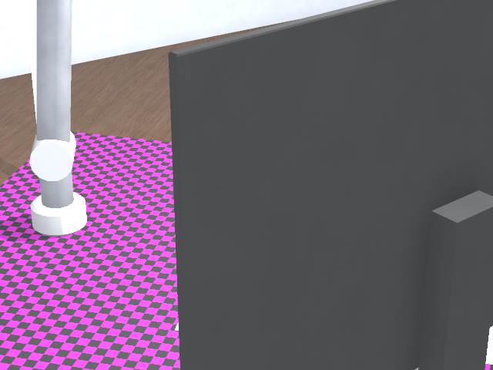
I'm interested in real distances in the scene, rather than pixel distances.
Please determine how far apart point [75, 206] and point [376, 82] are. Answer: about 2.3 ft
From the camera's viewpoint, is point [376, 82] closer in than point [69, 223]? Answer: yes
I'd like to know the distance between point [33, 203] and point [294, 118]. Answer: about 2.5 ft
